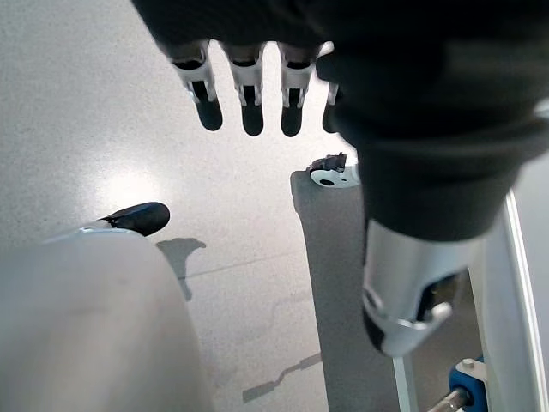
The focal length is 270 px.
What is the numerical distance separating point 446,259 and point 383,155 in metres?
0.048

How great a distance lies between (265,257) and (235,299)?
0.405 feet

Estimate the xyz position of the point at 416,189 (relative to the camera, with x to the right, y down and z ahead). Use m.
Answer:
(0.039, -0.010, 0.077)

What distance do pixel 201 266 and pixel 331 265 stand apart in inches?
13.61

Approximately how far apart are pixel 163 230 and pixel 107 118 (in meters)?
0.269

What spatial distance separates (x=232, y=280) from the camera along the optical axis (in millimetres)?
642

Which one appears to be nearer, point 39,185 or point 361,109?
point 361,109

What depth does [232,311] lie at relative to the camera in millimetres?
633

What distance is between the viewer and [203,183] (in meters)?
0.635

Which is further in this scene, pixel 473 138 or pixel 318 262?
pixel 318 262

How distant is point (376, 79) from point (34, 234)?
0.684 m

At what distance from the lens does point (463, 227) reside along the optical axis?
0.267 feet

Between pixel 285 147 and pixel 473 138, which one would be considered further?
pixel 285 147

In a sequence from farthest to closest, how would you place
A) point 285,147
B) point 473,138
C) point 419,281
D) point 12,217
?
point 285,147 > point 12,217 > point 419,281 > point 473,138

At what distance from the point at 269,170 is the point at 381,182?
2.089ft

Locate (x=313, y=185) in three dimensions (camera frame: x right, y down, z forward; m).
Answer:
(0.093, -0.104, 0.750)

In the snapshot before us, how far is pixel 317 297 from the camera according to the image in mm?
711

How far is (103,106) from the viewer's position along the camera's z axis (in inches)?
23.13

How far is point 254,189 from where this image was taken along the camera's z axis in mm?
682

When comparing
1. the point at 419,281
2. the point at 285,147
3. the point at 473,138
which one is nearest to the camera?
the point at 473,138

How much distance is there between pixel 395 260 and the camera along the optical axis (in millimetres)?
98

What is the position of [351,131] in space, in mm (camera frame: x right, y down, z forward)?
(18, -23, 67)

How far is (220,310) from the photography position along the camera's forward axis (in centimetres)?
62.4
